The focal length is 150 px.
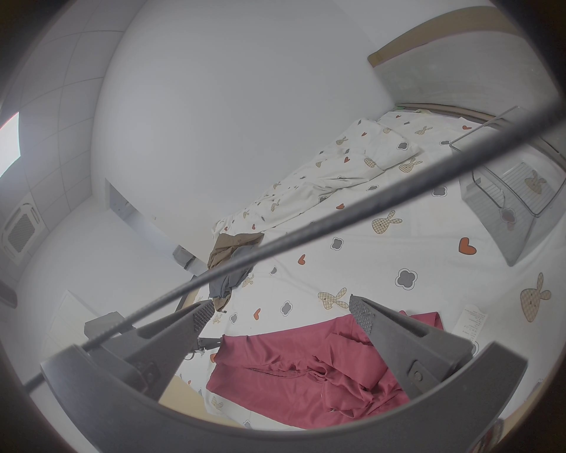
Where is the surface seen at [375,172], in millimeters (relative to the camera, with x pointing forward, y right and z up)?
(504, 349, 206)

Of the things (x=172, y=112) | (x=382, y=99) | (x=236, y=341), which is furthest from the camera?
(x=172, y=112)

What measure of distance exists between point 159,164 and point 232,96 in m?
1.05

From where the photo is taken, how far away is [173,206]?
1631 millimetres

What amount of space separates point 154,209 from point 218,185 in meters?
1.21

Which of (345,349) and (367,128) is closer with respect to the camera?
(345,349)

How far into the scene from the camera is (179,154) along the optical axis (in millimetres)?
1196

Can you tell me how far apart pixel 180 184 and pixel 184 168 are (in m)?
0.21

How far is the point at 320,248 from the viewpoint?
1.666 ft

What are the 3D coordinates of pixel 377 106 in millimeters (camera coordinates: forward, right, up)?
(801, 675, 854)

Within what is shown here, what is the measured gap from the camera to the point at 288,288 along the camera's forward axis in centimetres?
48.6

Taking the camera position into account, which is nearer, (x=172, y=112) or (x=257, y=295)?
(x=257, y=295)

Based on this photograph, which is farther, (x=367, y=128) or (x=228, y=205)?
(x=228, y=205)

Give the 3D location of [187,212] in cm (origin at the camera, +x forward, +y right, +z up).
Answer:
(165.0, -113.4, 17.1)

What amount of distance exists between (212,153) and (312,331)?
55.22 inches

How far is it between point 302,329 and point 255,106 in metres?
1.28

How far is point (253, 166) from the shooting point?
1209mm

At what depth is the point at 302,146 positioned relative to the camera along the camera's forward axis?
1059 millimetres

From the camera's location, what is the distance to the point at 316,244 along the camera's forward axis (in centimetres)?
53.1

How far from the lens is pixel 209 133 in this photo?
41.69 inches

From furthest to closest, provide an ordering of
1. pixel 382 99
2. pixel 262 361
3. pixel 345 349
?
pixel 382 99
pixel 262 361
pixel 345 349

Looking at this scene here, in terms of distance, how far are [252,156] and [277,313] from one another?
112.6cm

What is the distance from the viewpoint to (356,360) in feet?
0.58
